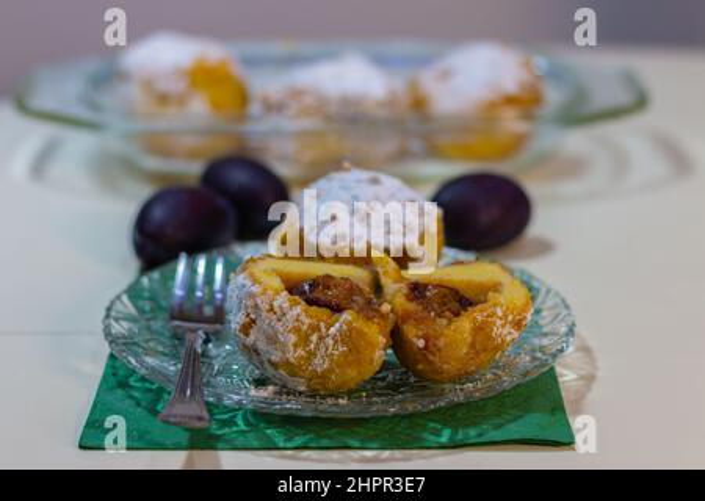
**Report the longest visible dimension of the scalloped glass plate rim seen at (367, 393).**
Around 159 millimetres.

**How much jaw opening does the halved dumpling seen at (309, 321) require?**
Around 60 millimetres.

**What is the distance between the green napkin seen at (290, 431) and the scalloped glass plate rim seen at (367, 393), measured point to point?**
Around 31 millimetres.

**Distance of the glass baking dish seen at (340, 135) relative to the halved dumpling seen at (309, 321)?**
Around 298 millimetres.

